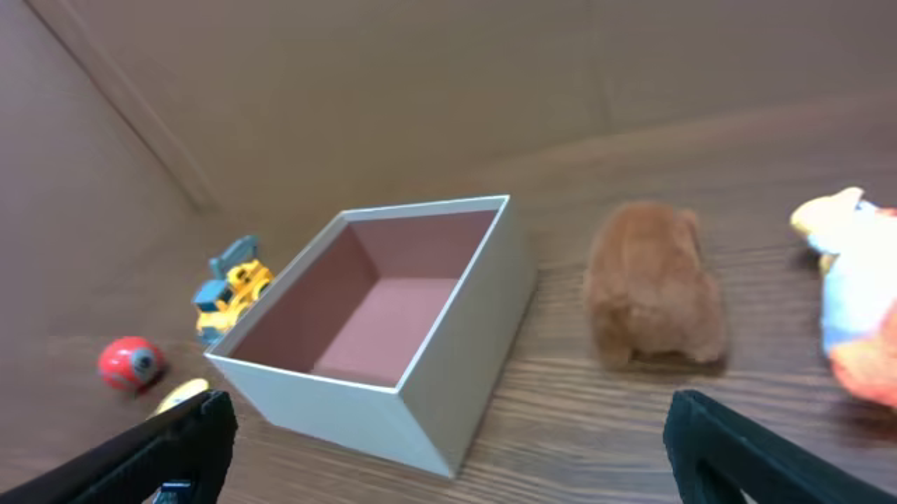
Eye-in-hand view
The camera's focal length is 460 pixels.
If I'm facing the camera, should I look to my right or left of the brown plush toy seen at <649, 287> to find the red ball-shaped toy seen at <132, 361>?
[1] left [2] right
[2] right

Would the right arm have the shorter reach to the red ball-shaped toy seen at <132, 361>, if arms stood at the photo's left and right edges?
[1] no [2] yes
[1] no

